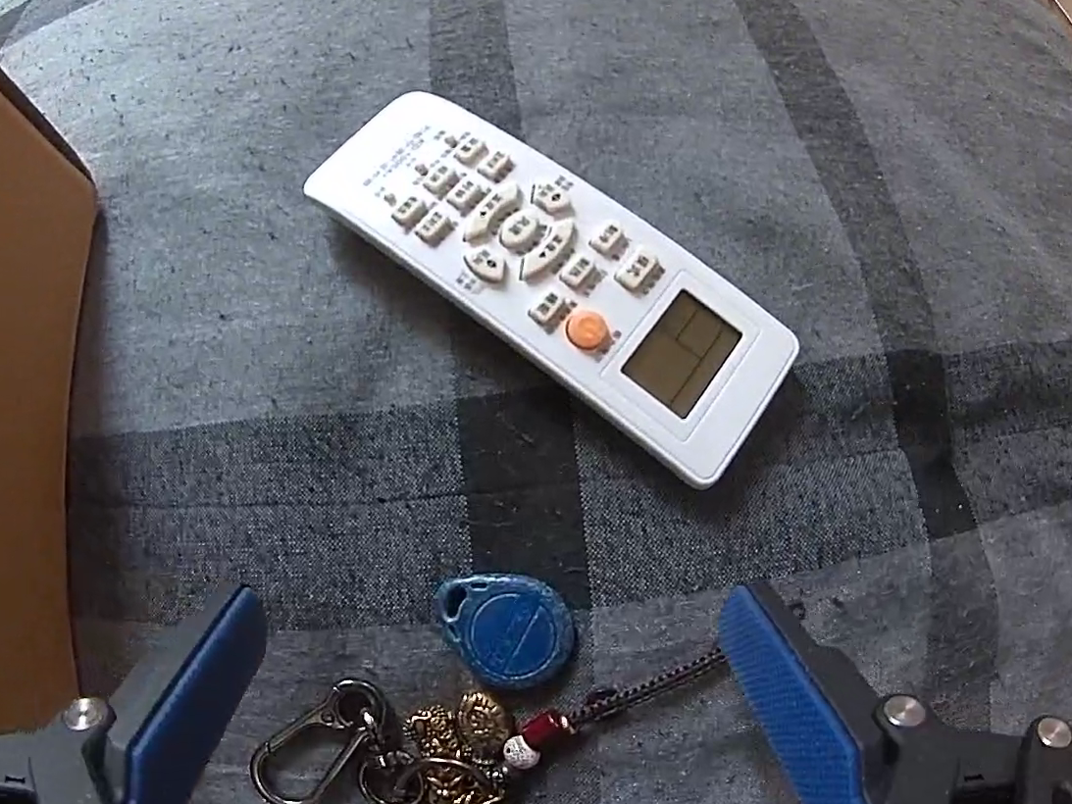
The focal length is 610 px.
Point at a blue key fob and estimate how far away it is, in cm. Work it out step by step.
Pixel: (506, 625)
Edges: (443, 631), (574, 631)
Size in the image = 574 − 443 = 131 px
Physical size ≈ 3.0 cm
Distance from the camera = focal length × physical size / size in the image = 610 × 3.0 / 131 = 14.0 cm
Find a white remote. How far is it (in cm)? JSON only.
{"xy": [566, 275], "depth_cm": 13.9}
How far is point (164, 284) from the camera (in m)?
0.162
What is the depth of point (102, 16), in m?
0.207
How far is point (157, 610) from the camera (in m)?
0.137
